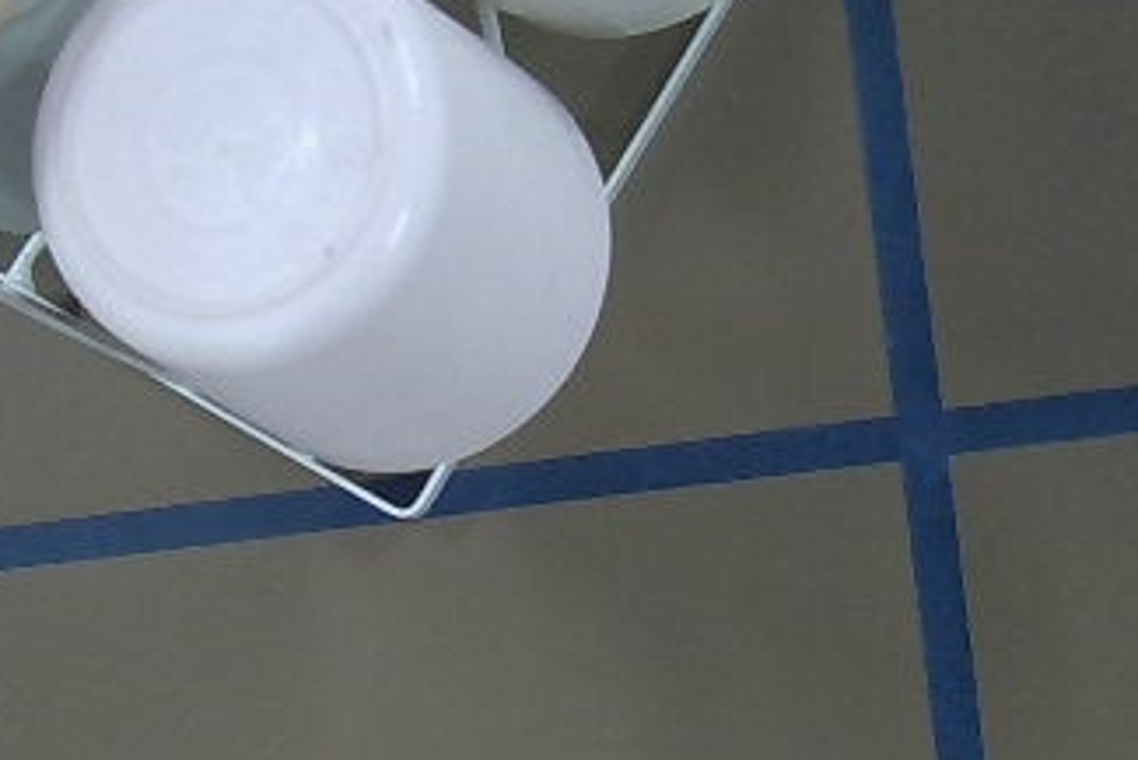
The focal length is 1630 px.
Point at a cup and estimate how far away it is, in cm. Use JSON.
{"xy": [330, 208], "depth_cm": 20.7}
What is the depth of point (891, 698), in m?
0.35
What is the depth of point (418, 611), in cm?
36.7
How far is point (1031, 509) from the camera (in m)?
0.35
